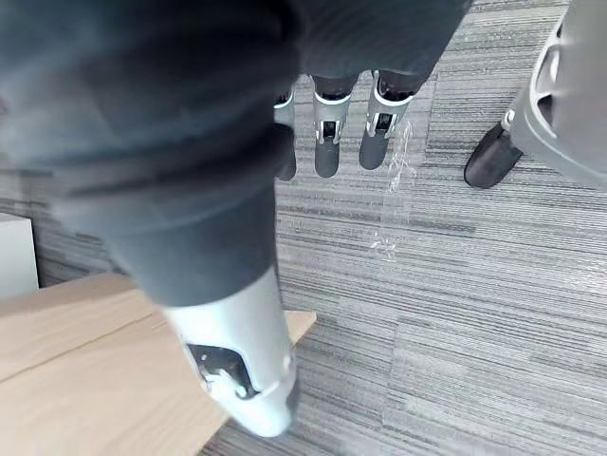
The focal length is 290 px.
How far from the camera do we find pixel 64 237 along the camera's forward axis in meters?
1.090

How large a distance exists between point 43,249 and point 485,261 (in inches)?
59.94

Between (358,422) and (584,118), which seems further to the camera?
(358,422)

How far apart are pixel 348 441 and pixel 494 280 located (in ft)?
1.692

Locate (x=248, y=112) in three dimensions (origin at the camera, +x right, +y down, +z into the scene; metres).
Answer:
(-0.008, -0.022, 0.049)

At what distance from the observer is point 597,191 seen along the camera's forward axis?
0.454 metres

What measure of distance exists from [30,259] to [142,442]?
1214 millimetres

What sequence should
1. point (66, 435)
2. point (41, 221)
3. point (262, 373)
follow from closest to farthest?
point (262, 373) → point (66, 435) → point (41, 221)

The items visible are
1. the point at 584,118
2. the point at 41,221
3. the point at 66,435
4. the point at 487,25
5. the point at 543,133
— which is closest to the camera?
the point at 584,118

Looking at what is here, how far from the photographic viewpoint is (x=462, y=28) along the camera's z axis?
496 millimetres

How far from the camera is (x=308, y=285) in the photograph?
26.77 inches

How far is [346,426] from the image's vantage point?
701mm

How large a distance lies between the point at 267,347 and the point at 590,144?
12.21 inches

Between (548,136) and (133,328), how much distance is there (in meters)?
0.737

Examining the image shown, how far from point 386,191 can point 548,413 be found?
51.7 cm

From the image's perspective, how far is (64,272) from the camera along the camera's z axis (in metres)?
1.130

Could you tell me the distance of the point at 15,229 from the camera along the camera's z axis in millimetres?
1074

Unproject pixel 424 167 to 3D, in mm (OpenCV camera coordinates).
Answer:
(246, -136, 548)

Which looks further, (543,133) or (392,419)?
(392,419)

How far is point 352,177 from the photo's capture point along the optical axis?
0.600 m

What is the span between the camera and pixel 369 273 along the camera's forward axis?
617 mm

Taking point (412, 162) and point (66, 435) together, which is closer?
point (66, 435)

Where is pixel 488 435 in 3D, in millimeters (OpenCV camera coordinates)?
(392, 398, 574)
